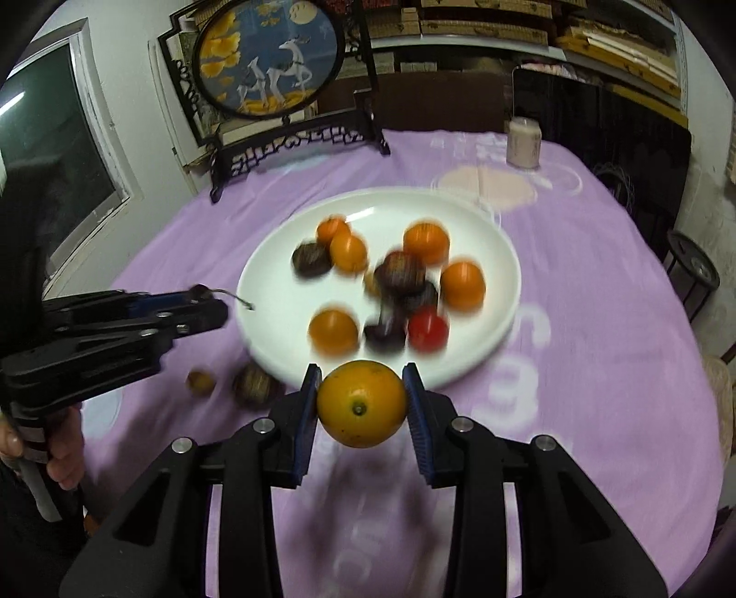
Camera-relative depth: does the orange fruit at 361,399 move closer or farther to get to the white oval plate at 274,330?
farther
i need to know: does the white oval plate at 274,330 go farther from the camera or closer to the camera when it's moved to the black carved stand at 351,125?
farther
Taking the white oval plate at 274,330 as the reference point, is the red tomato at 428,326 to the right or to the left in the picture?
right
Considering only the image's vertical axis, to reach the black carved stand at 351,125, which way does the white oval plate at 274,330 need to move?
up
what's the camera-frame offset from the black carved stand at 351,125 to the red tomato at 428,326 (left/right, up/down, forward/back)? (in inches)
2.8 right; 15.5 down; 13.4 back
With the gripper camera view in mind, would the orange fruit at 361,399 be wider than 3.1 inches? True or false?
False
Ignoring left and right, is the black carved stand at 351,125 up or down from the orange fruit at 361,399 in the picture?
up
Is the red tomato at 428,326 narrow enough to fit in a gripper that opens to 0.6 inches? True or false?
False
